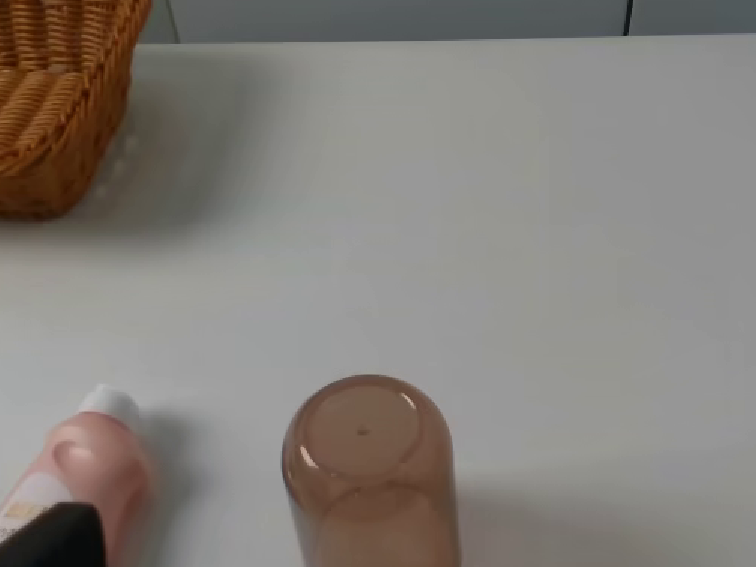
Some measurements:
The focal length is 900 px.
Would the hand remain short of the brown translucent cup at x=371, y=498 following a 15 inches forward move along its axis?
no
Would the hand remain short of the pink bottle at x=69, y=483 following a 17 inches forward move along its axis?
no
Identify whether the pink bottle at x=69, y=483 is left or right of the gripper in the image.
left
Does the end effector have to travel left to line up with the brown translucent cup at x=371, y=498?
yes
